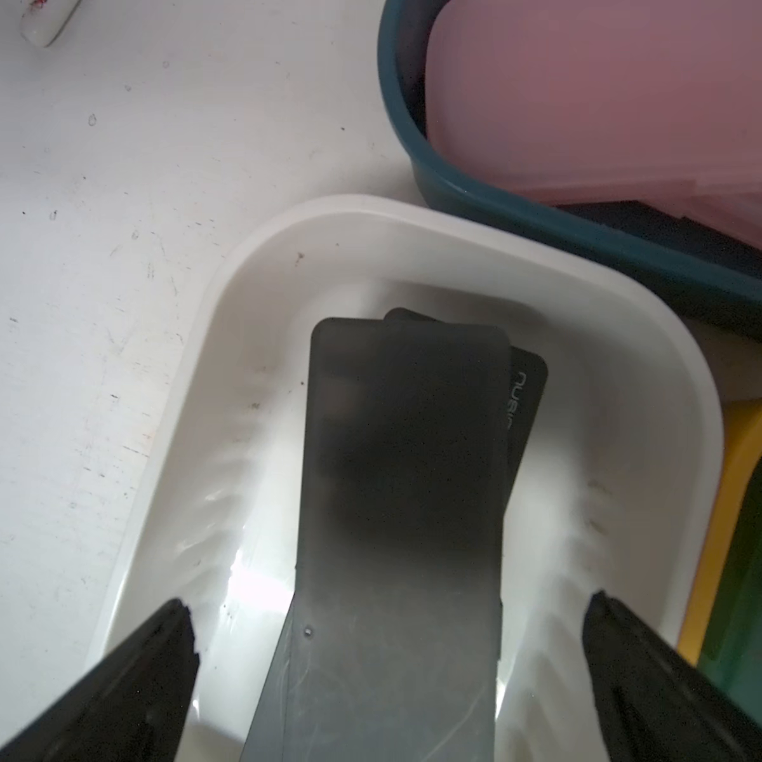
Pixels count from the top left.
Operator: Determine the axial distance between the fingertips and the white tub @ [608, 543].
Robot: 5.5 cm more.
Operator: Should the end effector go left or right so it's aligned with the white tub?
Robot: Right, judging by the image.
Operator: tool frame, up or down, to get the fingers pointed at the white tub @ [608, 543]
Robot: The gripper should go down.
